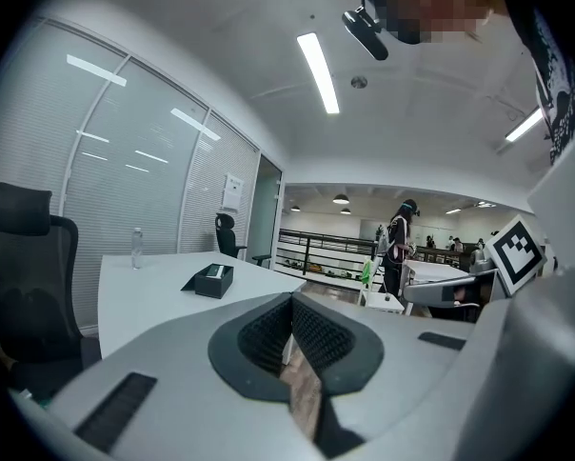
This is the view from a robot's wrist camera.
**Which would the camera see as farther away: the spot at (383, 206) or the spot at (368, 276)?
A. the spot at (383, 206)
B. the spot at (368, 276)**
A

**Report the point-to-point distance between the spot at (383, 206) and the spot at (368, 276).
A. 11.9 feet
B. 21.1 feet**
A

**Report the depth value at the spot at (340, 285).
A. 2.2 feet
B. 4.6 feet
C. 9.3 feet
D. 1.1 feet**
C

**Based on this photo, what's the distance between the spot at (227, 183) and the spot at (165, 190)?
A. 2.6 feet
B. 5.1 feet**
A

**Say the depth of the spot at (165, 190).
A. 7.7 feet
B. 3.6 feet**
B

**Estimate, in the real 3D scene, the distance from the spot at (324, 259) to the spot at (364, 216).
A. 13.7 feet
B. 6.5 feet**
B

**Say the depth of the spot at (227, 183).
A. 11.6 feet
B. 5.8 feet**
B

